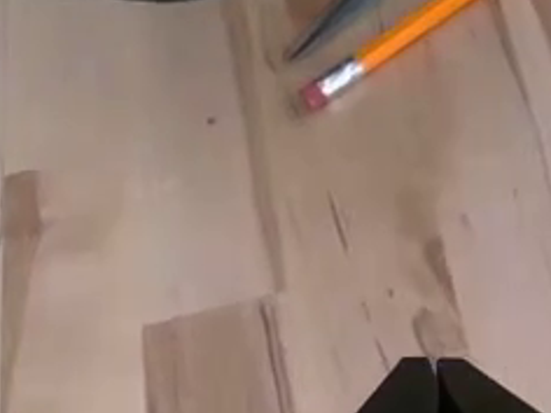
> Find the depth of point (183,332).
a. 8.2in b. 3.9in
a
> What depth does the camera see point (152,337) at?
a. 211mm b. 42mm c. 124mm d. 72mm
a
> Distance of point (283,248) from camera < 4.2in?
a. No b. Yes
a
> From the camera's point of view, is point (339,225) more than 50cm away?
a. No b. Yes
a
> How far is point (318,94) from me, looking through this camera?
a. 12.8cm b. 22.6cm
b
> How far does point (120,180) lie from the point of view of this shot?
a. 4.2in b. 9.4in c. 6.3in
b
